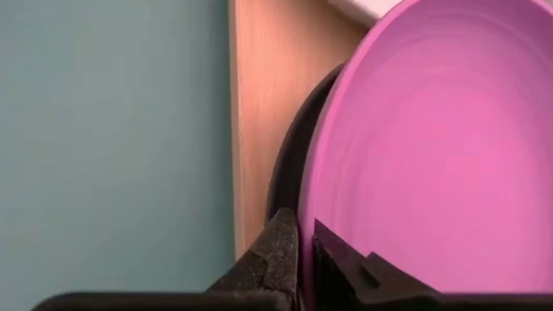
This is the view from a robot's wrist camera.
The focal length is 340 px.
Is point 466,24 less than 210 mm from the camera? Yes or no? Yes.
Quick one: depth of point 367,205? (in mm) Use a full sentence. Measured from the camera, point 367,205 is 136 mm away.
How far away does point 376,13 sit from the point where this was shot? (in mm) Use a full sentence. The distance between the camera and point 376,13 comes out to 176 mm.
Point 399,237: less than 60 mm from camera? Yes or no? No.
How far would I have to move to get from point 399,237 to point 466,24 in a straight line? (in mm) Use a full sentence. A string stretched from point 399,237 to point 466,24 would measure 94 mm.
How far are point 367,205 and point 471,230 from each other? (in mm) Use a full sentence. The 3D distance between point 367,205 and point 471,230 comes to 58 mm.
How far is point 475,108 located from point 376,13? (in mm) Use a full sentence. The segment joining point 475,108 and point 376,13 has a length of 66 mm.
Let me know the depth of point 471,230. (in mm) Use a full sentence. Measured from the camera, point 471,230 is 158 mm away.
